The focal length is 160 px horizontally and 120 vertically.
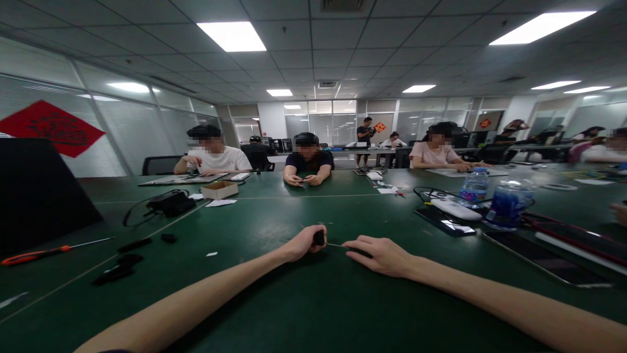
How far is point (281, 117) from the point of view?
17.696 feet

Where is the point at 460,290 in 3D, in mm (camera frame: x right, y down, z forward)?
(231, 237, 239)

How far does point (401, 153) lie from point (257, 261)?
10.752 feet

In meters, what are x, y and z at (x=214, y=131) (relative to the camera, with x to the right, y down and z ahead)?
(-0.749, -0.453, 1.265)

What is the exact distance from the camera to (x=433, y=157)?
1445 mm

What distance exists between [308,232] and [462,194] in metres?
0.623

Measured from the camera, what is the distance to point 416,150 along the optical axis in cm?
146.7

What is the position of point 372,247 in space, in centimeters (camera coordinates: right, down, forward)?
(11.7, 18.6, 31.0)

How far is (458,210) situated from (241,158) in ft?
5.203

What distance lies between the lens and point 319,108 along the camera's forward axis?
6236 millimetres

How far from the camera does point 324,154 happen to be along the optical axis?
4.570 ft

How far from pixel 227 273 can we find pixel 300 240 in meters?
0.137

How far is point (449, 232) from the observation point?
43.5 cm

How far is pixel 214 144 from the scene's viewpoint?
4.200 feet

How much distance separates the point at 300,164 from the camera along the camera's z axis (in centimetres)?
131.1

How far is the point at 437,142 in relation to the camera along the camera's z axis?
1.274 m
